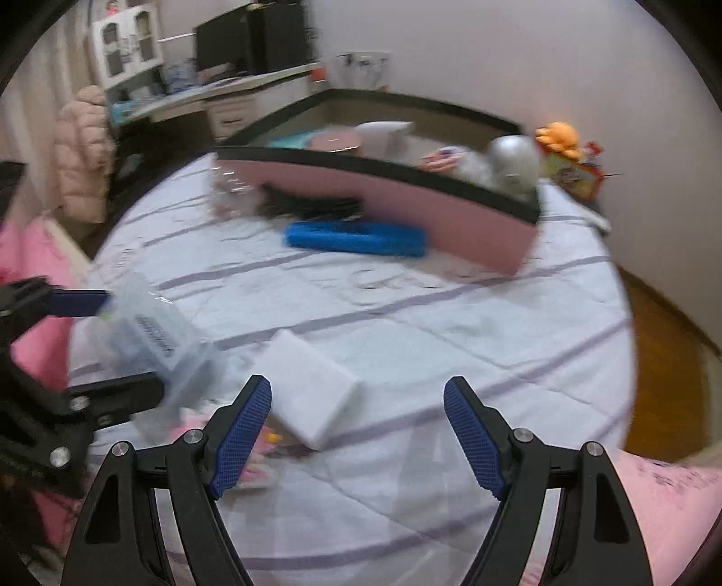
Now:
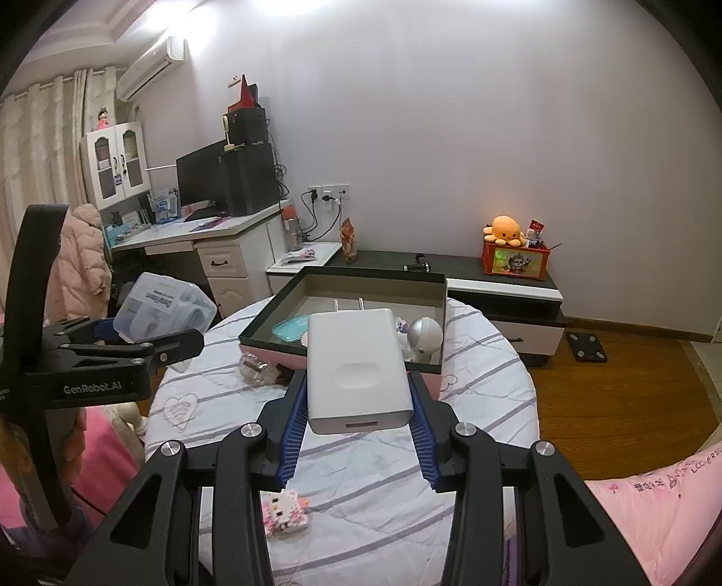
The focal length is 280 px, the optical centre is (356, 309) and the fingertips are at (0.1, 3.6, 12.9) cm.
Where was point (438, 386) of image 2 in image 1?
[526, 246]
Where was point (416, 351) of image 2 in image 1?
[501, 180]
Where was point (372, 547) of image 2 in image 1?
[378, 553]
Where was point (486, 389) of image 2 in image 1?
[580, 282]
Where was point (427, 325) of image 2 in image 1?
[523, 146]
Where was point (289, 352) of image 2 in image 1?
[285, 160]
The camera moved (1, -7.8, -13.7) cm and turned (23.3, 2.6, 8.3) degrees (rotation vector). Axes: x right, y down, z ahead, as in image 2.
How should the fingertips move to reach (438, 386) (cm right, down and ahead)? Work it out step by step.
Same point in image 1: (526, 246)
Lens distortion: too large to triangulate
Estimated depth ≈ 30.7 cm
Right of the camera ≈ 9.6 cm
Down from the camera ≈ 9.0 cm
From the fingertips = (right, down, depth) - fingertips = (9.6, 9.0, 30.7) - (0.1, 3.6, 12.9) = (9.5, 5.4, 17.8) cm
Would the fingertips close on that exact spot? no
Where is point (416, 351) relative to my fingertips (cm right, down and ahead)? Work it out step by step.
Same point in image 1: (501, 180)
Lens distortion: too large to triangulate
Estimated depth ≈ 31.4 cm
Right of the camera ≈ 6.9 cm
Down from the camera ≈ 4.9 cm
From the fingertips = (right, down, depth) - fingertips = (6.9, 4.9, 31.4) - (0.1, 3.6, 12.9) = (6.8, 1.3, 18.5) cm
Would the fingertips close on that exact spot? no
